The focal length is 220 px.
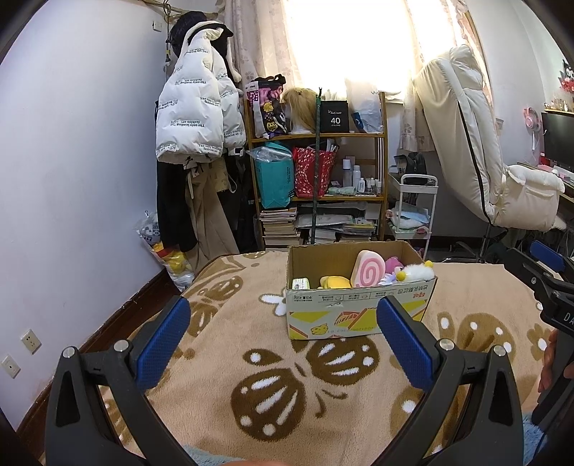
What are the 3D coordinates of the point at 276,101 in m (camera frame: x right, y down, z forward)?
(-0.039, -0.656, 0.959)

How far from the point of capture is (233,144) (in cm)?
96.1

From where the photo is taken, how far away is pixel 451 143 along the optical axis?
0.704 meters

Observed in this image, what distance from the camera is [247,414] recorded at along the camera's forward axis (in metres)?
0.226

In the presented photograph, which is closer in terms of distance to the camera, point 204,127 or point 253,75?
point 204,127

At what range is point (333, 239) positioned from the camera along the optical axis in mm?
1204

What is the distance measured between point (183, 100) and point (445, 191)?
5.110ft

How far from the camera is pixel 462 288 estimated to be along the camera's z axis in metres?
0.392

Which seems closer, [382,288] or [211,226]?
[382,288]

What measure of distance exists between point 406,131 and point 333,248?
3.357 ft

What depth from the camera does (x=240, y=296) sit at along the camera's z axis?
468 millimetres

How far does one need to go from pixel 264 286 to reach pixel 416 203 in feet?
3.505

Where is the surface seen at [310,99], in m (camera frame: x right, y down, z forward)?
(0.131, -0.662, 0.945)

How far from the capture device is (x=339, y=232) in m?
1.227

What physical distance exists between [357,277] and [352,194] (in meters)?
0.801

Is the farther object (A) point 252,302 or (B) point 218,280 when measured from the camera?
(B) point 218,280

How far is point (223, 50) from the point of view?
88.9 centimetres

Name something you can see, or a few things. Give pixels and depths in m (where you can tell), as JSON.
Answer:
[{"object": "white puffer jacket", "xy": [197, 118], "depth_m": 0.727}, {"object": "wooden shelf", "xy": [347, 198], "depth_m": 1.090}, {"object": "cream recliner chair", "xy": [484, 161]}, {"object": "open cardboard box", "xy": [359, 315], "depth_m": 0.311}, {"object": "yellow plush", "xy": [335, 282], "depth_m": 0.403}, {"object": "small green-white pack", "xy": [300, 283]}]
